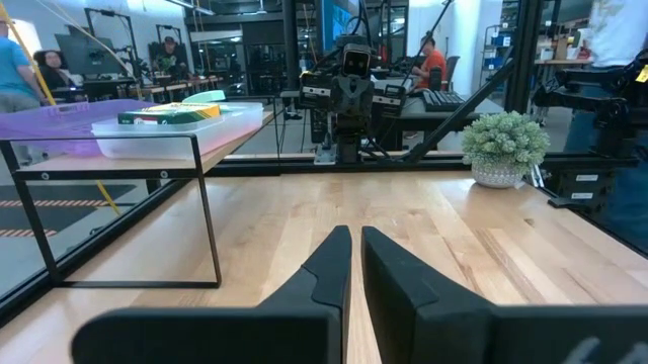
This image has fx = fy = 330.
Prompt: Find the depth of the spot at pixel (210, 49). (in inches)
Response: Maybe 163.6 inches.

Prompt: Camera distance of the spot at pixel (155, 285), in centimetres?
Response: Depth: 37.0 centimetres.

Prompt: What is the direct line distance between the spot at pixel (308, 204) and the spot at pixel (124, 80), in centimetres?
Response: Roughly 435.5 centimetres in a straight line.

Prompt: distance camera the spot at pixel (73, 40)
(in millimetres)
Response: Maybe 3644 millimetres.

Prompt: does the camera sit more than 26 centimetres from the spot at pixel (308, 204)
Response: Yes.

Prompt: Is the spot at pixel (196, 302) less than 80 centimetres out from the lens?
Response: Yes.

